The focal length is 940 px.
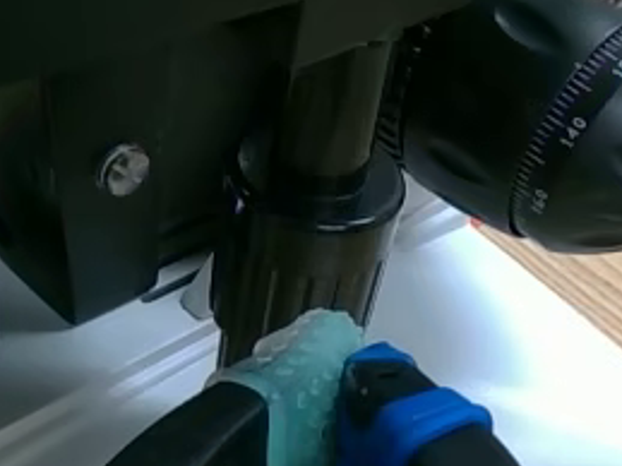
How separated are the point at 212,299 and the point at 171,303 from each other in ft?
0.151

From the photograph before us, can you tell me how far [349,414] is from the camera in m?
0.114

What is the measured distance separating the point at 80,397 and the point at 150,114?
0.077 meters

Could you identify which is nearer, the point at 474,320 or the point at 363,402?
the point at 363,402

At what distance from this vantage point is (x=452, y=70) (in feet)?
0.565

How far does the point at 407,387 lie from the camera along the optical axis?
0.359ft

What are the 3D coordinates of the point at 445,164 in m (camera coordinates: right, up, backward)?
(0.026, 0.013, -0.180)

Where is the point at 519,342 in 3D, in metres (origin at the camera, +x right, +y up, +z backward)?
(0.053, -0.028, -0.234)

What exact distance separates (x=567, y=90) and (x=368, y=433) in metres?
0.086

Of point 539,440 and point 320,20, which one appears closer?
point 320,20

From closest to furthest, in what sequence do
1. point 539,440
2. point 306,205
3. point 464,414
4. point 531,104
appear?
point 464,414, point 306,205, point 531,104, point 539,440

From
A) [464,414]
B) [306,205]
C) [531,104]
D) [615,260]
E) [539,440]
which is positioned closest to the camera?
[464,414]

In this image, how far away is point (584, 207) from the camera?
17.3cm

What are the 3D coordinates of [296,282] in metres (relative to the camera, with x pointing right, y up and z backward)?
(-0.002, -0.008, -0.145)

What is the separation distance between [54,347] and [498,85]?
0.325 feet

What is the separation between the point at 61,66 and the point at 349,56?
0.149ft

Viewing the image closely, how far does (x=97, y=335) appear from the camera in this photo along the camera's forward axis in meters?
0.195

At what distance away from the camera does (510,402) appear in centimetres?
21.9

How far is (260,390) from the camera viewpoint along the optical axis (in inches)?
4.37

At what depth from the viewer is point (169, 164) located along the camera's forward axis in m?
0.138

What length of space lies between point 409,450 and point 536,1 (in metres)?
0.099

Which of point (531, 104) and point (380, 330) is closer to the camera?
point (531, 104)

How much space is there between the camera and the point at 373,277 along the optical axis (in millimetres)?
153
